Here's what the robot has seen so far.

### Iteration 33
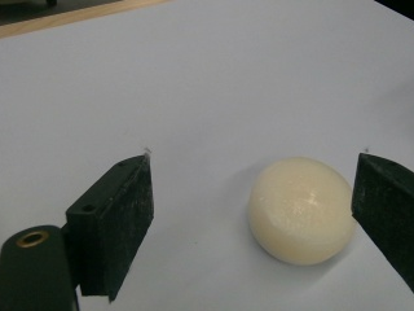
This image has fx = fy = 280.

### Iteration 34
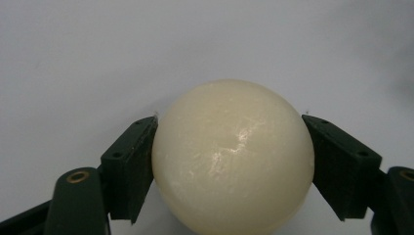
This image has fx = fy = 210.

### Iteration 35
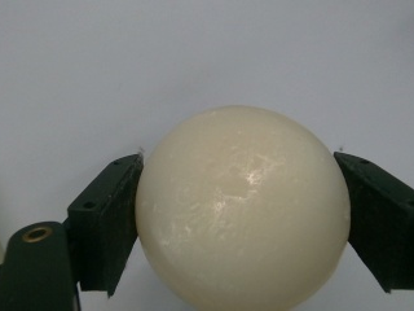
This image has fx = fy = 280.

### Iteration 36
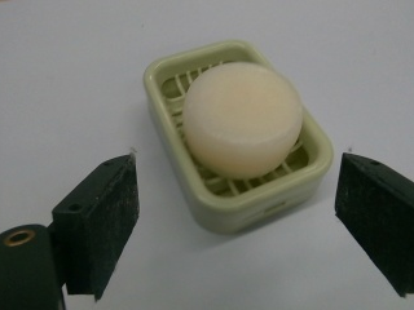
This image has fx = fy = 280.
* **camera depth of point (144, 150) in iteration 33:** 0.226 m.
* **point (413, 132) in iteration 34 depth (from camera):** 0.140 m.
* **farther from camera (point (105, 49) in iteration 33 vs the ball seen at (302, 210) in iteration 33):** Point (105, 49) in iteration 33.
